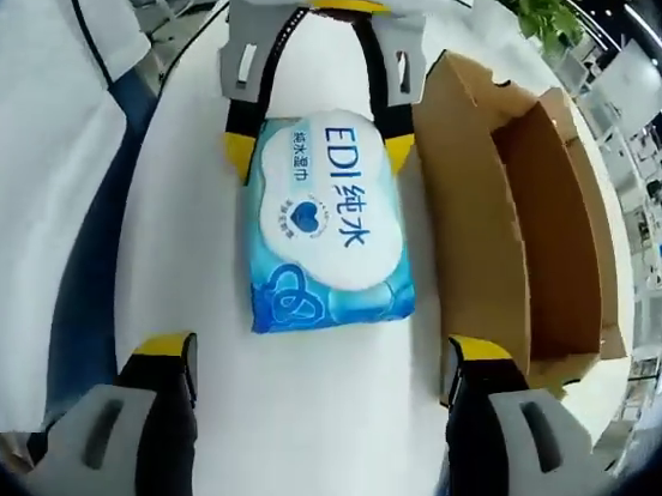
(1) Before I pick it up, is the pack near (325, 223) wider than 10 cm?
Solution: No.
(2) How far does the pack near (325, 223) lie from the point of view of this shot in centimeters? No need to be exact. Just the number.
Solution: 12
